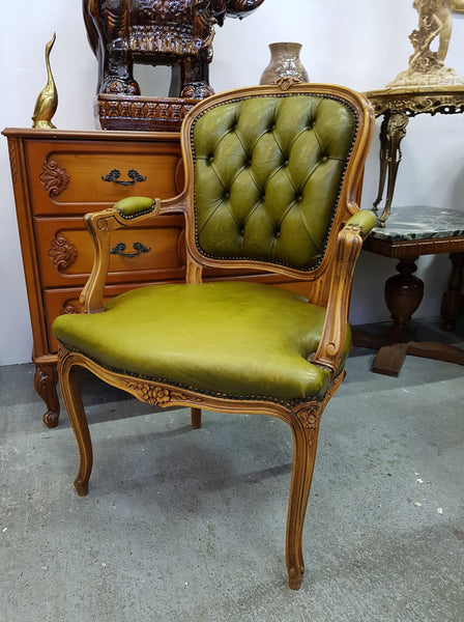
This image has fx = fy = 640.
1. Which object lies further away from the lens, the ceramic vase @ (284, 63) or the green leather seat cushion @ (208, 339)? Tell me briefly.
Looks like the ceramic vase.
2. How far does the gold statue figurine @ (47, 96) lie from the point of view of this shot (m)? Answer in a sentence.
That's 1.64 metres.
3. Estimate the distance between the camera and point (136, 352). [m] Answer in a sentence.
The camera is 1.23 metres from point (136, 352).
